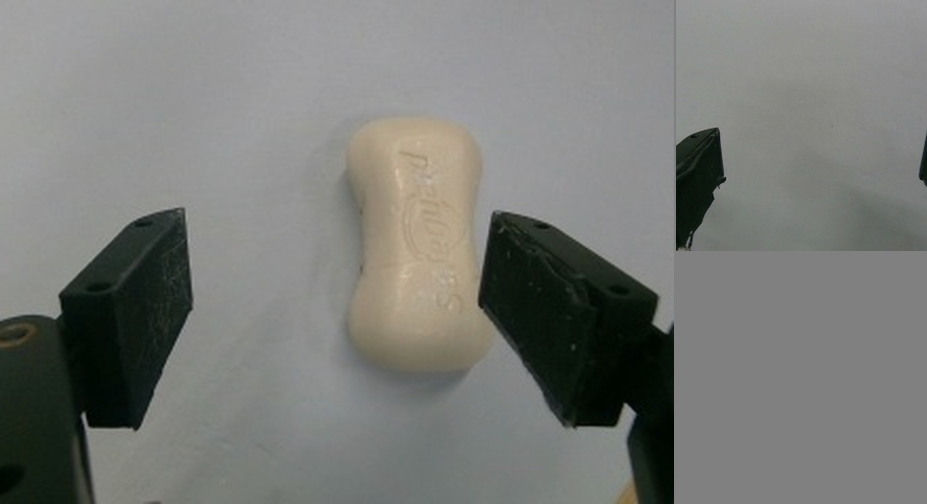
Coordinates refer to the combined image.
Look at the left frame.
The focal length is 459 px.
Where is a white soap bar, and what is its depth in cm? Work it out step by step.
Pixel: (414, 247)
Edges: (417, 117), (421, 370)
Span in pixels = sqrt((421 - 417)**2 + (370 - 117)**2) = 253 px
Actual span ~ 9.0 cm
Distance = focal length * actual span / span in pixels = 459 * 9.0 / 253 = 16.3 cm
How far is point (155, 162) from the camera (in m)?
0.186
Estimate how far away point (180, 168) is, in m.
0.186
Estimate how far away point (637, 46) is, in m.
0.214
